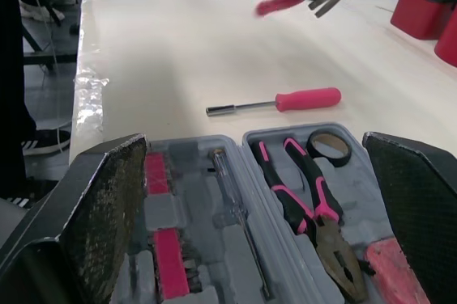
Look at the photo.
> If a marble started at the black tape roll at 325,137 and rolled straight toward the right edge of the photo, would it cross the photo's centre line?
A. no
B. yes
A
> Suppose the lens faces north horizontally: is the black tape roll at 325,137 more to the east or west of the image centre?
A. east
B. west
A
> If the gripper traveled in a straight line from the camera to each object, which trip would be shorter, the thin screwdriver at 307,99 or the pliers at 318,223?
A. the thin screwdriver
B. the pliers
B
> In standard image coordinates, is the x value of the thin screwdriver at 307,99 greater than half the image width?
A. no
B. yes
B
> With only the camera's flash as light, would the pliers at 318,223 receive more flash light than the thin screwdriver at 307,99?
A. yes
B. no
A
